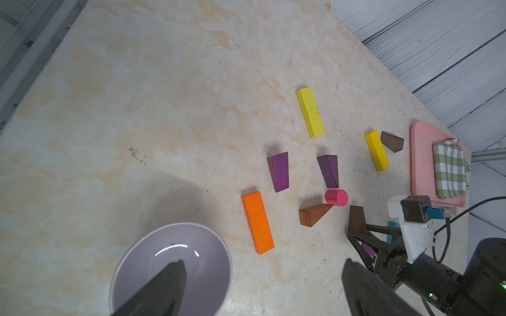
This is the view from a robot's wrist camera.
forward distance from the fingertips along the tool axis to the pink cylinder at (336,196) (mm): 209
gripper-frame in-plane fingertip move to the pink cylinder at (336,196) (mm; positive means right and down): +144, +107
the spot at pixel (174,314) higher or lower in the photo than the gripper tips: lower
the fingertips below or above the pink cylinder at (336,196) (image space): below
